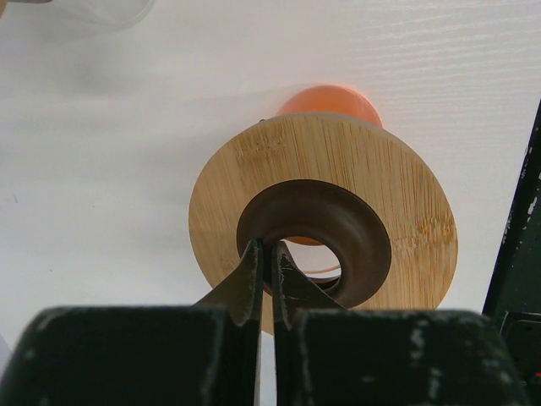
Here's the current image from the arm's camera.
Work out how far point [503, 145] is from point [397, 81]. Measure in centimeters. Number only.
9

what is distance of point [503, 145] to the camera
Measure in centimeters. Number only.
24

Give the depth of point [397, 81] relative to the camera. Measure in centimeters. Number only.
24

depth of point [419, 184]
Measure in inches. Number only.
5

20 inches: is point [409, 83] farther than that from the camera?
no

